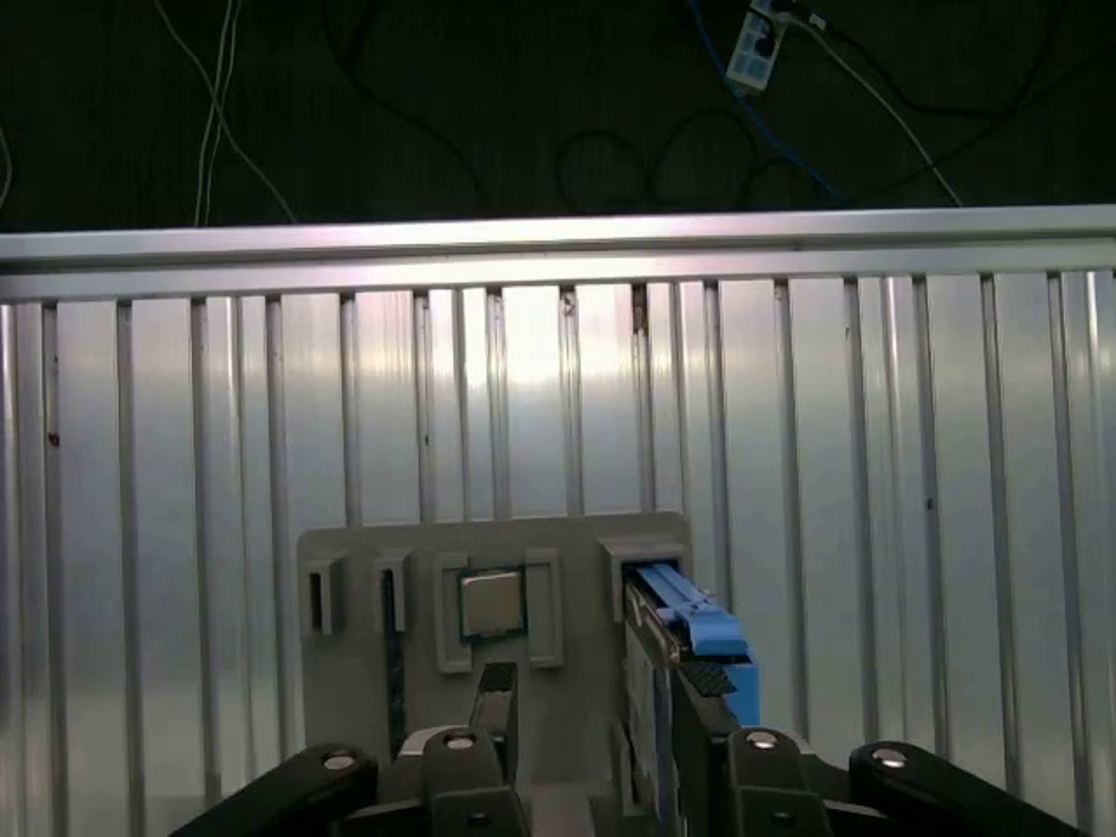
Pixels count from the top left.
Estimate the offset from the camera to the disk in inches, expressed along x right, y down, z forward. -> (1.8, 2.5, 9.0)
Along the camera axes (x right, y down, z forward), how far is the square chip from the camera in each direction? Give signed values in inches. -> (-1.2, 3.6, 14.1)
